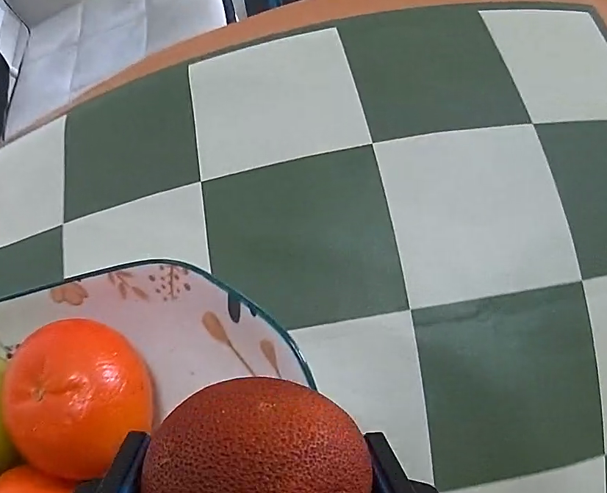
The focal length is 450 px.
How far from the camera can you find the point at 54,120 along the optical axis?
24.2 cm

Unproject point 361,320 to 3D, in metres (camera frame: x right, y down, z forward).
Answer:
(0.024, 0.029, 0.180)

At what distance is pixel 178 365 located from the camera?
0.178 m

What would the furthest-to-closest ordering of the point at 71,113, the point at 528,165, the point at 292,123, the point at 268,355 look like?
the point at 71,113, the point at 292,123, the point at 528,165, the point at 268,355

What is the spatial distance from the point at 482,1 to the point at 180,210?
203 millimetres

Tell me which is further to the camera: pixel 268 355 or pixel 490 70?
pixel 490 70

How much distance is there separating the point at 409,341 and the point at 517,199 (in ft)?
0.261

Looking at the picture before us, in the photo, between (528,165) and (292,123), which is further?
(292,123)

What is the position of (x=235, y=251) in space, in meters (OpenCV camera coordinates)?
(-0.030, 0.002, 0.197)

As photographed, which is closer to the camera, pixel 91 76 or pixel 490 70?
pixel 490 70

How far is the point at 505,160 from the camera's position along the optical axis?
0.189 m

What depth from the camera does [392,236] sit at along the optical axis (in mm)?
188

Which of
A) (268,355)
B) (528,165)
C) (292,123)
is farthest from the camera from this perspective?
(292,123)

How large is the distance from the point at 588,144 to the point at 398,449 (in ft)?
0.550

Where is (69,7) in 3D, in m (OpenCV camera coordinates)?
(-0.434, -0.497, 0.721)

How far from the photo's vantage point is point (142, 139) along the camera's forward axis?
0.730ft

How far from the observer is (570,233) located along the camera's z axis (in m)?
0.176

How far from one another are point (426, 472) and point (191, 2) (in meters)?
0.733

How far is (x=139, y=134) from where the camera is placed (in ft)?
0.734

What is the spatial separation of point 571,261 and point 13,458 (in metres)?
0.255

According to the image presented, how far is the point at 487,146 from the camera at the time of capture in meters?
0.192

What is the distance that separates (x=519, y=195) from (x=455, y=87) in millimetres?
60

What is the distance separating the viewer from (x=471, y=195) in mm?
188
